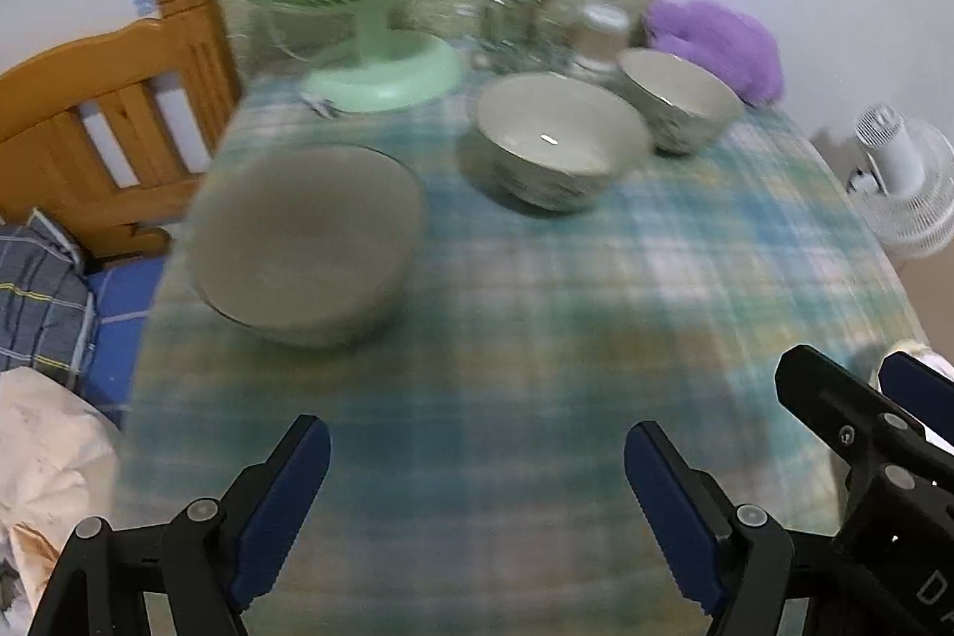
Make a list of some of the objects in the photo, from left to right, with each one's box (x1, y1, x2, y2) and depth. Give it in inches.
white ceramic bowl: [189, 145, 426, 347], 9.7 in
white ceramic bowl: [476, 72, 652, 211], 12.8 in
glass jar: [572, 2, 632, 72], 16.4 in
white ceramic bowl: [618, 48, 745, 154], 14.9 in

